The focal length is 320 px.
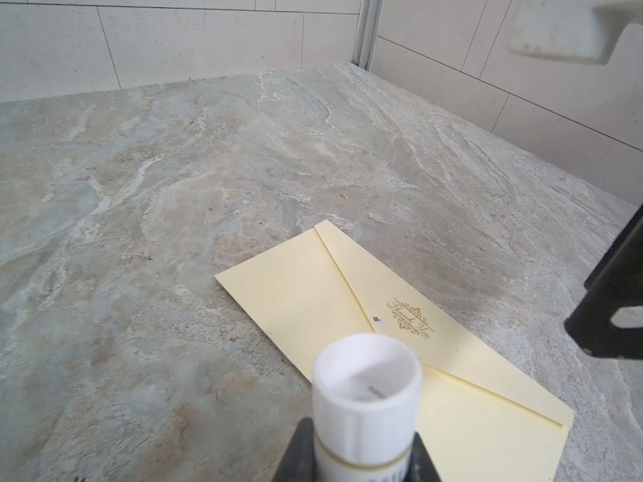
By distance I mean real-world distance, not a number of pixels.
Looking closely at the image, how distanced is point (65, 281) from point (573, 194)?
53.7 cm

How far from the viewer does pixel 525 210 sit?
35.2cm

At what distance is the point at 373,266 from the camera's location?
0.252 m

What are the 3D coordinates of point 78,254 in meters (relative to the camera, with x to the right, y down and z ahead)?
(-0.164, 0.009, 0.232)

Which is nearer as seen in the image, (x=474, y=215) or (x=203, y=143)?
(x=474, y=215)

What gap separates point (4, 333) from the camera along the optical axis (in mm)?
188

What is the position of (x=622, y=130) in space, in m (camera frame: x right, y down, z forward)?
(0.445, -0.152, 0.434)

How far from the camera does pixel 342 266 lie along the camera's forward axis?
0.810 ft

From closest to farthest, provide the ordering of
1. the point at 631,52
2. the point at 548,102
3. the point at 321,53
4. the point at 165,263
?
the point at 165,263, the point at 631,52, the point at 548,102, the point at 321,53

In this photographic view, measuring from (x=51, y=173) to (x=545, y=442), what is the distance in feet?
1.345

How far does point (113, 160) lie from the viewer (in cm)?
31.5

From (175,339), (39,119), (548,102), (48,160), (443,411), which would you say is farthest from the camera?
(548,102)

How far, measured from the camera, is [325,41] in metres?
0.634

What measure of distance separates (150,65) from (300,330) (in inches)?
17.39

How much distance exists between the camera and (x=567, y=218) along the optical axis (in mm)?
354

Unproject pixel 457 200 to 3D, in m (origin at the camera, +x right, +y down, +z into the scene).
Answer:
(0.154, -0.041, 0.347)

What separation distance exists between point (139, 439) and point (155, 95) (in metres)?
0.389

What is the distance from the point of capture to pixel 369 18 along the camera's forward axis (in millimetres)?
652

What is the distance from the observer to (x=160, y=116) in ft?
1.272

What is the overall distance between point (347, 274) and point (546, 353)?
15.6 centimetres

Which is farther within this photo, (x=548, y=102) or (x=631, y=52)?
(x=548, y=102)

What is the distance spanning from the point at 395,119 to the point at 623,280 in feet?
1.412
